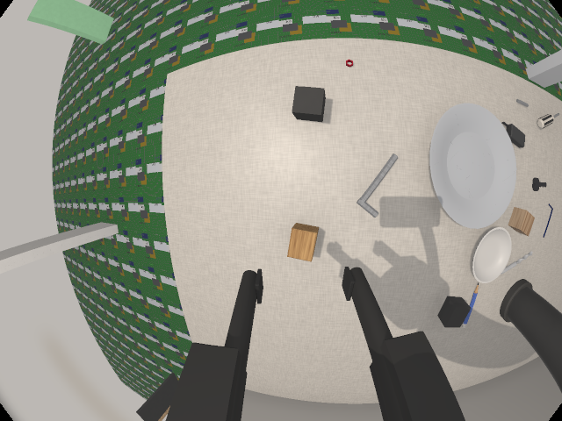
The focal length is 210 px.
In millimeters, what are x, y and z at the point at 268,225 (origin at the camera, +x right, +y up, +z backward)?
(-18, -22, -300)

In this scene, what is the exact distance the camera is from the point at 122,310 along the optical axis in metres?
1.856

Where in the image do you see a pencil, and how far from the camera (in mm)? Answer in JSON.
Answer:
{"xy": [471, 304], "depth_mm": 230}

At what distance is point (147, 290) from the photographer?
1.611 m

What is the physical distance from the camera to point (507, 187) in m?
0.183

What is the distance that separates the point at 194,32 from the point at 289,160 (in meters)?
1.664

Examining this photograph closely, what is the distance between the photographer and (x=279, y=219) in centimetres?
29.4

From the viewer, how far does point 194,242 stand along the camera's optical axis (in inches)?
13.29

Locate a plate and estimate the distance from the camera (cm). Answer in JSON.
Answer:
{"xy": [472, 165], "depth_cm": 20.8}

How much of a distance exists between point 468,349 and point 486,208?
0.305 metres

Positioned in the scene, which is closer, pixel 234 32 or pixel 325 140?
pixel 325 140

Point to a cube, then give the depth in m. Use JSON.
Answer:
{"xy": [309, 103], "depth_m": 0.225}

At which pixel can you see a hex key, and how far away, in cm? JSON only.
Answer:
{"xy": [374, 186], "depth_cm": 24.9}

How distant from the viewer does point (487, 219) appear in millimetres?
199

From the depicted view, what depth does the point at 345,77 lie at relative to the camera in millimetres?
239

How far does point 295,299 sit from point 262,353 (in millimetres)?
158

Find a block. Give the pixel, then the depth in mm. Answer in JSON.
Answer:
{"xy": [302, 241], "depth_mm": 256}

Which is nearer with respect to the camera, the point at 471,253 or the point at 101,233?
the point at 471,253

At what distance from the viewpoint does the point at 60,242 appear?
97.6 centimetres

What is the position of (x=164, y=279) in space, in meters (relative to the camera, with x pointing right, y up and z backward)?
(-0.964, -0.571, -1.511)

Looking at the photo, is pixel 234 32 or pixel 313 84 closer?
pixel 313 84

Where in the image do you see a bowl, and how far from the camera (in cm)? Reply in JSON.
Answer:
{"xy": [492, 255], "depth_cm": 21.4}

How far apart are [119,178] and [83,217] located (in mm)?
1084
